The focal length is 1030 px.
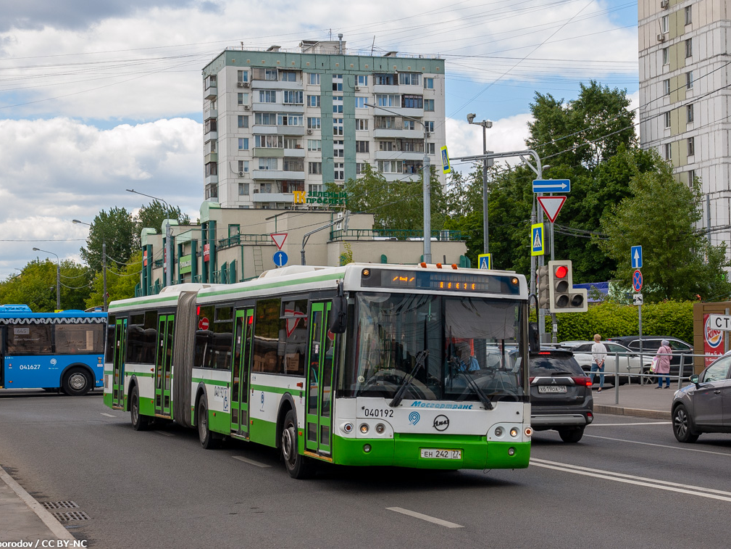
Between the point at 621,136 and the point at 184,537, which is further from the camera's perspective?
the point at 621,136

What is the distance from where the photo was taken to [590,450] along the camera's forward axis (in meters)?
16.4

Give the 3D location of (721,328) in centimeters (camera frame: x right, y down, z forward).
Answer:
(874, 131, 2537)

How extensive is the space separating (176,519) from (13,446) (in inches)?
344

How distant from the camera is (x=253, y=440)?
568 inches

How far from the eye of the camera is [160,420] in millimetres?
22139

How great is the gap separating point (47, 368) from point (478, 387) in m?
26.5

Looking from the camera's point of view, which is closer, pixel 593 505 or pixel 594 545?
pixel 594 545

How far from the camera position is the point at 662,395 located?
2893 centimetres

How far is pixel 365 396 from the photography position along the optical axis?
11267 mm

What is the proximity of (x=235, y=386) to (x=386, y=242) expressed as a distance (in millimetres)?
48567

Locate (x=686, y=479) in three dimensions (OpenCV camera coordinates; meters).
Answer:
(3.94, 2.51, 12.71)

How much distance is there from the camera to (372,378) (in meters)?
11.3

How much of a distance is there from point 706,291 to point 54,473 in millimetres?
42448

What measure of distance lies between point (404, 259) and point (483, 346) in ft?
173

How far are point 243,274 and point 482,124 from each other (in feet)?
59.5

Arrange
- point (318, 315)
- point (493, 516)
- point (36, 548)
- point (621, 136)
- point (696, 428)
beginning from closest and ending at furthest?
point (36, 548)
point (493, 516)
point (318, 315)
point (696, 428)
point (621, 136)

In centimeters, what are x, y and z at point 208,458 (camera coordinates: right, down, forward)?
(-235, 276, 1538)

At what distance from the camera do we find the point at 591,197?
222 ft

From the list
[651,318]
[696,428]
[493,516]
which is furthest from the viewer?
[651,318]

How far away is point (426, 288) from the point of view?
11590 mm

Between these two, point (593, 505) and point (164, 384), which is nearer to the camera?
point (593, 505)

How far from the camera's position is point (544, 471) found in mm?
13584
